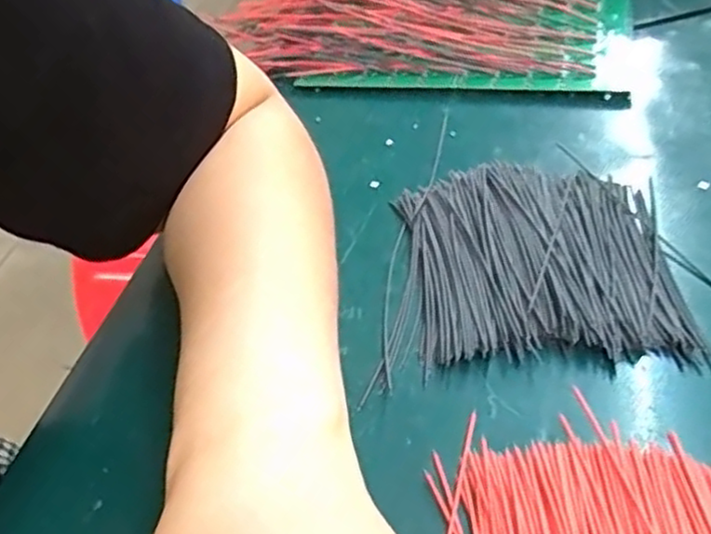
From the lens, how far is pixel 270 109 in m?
0.314

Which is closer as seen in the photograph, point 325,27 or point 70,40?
point 70,40

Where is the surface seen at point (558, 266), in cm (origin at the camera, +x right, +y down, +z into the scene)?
(8.7, 0.0, 30.7)

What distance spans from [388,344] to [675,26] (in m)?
0.340

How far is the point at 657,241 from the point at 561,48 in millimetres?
188

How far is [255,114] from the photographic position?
30.2cm

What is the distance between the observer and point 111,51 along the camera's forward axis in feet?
0.754

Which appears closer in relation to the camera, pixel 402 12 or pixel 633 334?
pixel 633 334

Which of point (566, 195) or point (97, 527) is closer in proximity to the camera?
point (97, 527)

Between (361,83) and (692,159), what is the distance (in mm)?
204

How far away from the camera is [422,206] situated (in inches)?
14.34

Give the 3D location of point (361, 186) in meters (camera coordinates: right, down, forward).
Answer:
(0.003, -0.044, 0.391)

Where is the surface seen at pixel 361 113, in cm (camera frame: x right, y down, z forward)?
(0.3, -9.6, 44.5)

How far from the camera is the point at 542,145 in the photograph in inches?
15.72

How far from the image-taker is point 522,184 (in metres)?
0.352

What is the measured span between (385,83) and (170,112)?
23.2cm

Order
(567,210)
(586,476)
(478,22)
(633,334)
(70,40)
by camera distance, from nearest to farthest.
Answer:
1. (70,40)
2. (586,476)
3. (633,334)
4. (567,210)
5. (478,22)

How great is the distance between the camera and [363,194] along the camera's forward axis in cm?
38.8

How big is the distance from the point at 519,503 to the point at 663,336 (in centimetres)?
10.1

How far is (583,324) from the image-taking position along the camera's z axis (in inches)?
11.23

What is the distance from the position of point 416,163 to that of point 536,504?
0.220m

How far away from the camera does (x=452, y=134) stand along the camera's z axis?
16.48 inches

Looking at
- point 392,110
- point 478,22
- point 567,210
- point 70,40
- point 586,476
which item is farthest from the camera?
point 478,22
